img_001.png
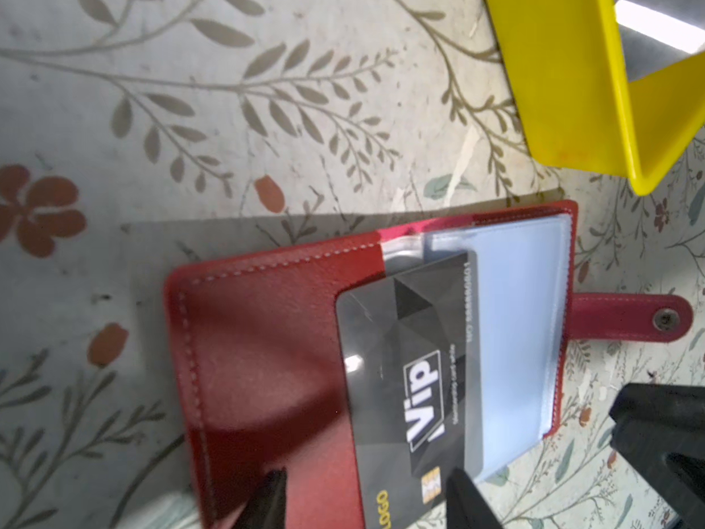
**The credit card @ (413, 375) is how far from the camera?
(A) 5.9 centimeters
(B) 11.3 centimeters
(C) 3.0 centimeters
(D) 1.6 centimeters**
B

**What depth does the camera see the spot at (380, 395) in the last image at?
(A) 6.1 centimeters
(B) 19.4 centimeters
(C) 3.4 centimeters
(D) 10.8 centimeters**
D

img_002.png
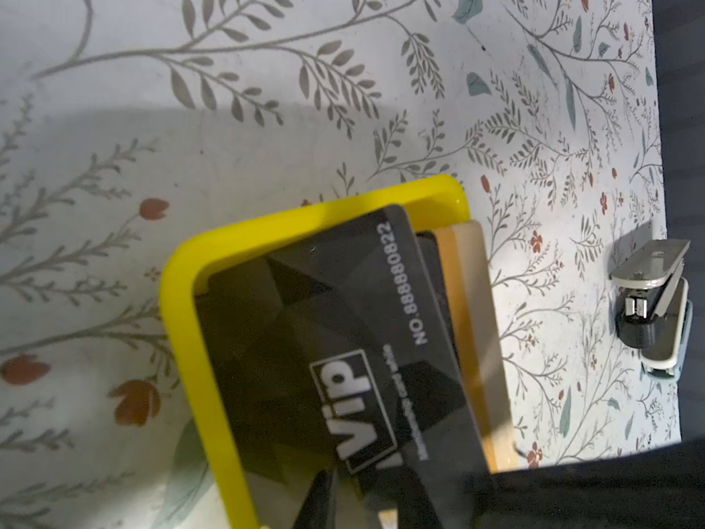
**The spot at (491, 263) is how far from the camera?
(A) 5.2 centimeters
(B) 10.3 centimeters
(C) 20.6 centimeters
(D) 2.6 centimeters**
C

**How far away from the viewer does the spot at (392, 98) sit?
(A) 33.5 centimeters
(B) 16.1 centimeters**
B

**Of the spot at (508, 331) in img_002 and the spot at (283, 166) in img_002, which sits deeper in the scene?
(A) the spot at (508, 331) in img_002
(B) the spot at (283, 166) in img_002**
A

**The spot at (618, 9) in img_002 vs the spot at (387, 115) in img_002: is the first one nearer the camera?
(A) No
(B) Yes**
A

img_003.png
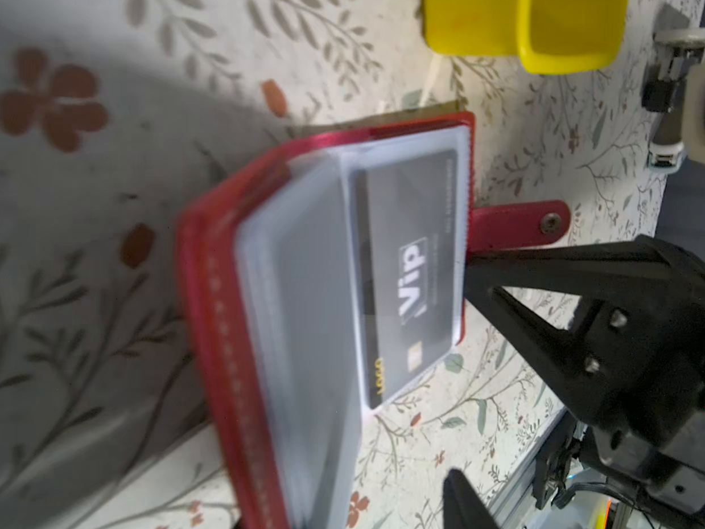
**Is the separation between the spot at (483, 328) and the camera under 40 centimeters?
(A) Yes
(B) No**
A

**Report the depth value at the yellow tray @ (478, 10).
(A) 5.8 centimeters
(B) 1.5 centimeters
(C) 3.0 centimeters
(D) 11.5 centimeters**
D

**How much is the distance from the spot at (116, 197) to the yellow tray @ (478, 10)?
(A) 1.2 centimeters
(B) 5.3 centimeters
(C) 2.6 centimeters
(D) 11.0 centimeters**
D

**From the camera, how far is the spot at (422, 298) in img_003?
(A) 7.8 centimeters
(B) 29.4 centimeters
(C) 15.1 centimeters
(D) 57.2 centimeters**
C

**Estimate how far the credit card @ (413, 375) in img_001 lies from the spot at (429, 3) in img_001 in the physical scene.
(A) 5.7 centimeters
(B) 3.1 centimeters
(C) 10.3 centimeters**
C

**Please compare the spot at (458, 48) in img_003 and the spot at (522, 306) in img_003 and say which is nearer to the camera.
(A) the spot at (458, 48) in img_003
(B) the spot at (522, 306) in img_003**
A

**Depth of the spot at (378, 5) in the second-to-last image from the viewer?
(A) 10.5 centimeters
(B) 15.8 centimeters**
B

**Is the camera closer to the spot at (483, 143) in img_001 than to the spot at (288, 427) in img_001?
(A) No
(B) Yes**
A

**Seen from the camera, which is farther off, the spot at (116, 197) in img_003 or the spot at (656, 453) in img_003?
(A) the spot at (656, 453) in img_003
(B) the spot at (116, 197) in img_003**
A

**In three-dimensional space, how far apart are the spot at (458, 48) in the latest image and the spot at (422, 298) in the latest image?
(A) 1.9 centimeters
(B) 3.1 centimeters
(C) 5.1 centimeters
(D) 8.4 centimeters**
D

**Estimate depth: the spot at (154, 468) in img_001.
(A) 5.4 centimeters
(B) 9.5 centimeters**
B

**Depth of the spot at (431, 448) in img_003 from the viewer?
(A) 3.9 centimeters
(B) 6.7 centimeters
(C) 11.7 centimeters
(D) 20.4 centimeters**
D

